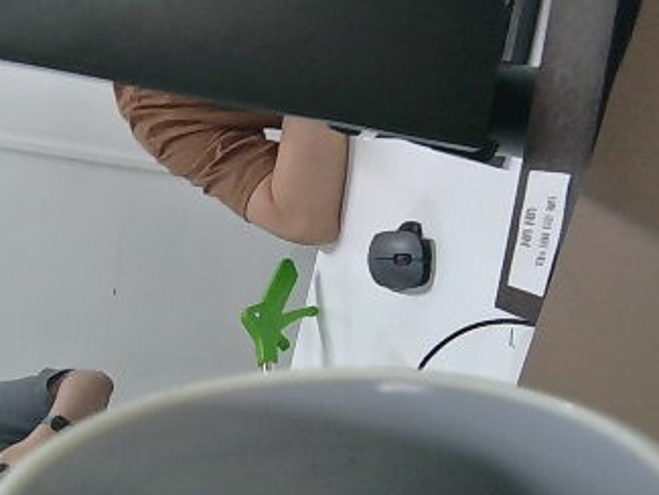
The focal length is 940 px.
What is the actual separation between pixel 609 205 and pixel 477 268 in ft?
1.11

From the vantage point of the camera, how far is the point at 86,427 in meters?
0.13

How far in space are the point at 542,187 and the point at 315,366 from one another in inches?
24.77

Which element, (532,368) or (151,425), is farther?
(532,368)

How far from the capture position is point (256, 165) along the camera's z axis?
122.0cm

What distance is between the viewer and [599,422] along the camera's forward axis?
12.8 centimetres

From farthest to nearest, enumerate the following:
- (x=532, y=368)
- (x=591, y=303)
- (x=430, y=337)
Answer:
1. (x=430, y=337)
2. (x=532, y=368)
3. (x=591, y=303)

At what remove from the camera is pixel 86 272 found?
243.1 cm

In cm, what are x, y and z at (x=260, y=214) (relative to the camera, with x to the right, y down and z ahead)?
(-8.9, -4.3, 120.4)

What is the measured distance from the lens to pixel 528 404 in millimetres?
134

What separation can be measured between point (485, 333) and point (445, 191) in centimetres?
17.2

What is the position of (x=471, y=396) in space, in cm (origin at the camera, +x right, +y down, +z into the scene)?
(2.1, 2.2, 13.9)

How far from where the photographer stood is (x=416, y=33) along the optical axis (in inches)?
21.65

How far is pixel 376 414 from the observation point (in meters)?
0.14

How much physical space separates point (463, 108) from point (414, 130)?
0.03 m

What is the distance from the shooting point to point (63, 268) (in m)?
2.41

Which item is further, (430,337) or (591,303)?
(430,337)

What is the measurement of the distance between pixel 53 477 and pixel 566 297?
0.44 meters

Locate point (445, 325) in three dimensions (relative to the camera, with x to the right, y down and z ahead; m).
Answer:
(0.107, 0.073, 0.884)

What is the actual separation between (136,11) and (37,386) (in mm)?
1379

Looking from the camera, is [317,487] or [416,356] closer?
[317,487]

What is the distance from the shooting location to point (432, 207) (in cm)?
94.1

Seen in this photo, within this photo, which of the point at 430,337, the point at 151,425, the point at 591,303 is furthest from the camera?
the point at 430,337
